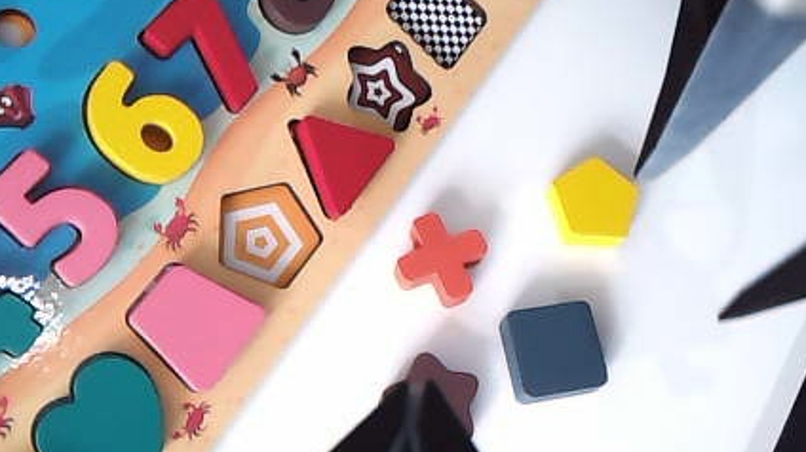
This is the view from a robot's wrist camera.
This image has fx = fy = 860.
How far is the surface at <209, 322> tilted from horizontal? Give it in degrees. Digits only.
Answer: 14
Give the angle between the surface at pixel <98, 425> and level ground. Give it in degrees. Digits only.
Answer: 17
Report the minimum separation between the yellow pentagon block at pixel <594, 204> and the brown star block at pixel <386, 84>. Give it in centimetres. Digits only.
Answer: 6.2
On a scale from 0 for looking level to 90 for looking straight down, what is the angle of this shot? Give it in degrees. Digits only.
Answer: 66
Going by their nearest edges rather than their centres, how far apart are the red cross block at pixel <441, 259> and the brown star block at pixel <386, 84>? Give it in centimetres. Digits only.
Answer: 3.7
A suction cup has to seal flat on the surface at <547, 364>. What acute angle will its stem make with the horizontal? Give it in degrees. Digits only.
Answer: 89
